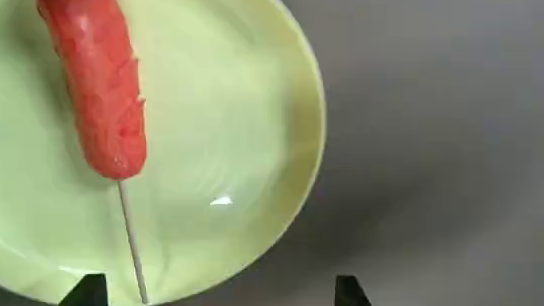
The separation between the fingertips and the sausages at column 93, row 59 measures 9.8 cm.
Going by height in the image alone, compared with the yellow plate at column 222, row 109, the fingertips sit lower.
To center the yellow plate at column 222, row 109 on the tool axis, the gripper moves 0.2 cm to the left and 6.8 cm up.
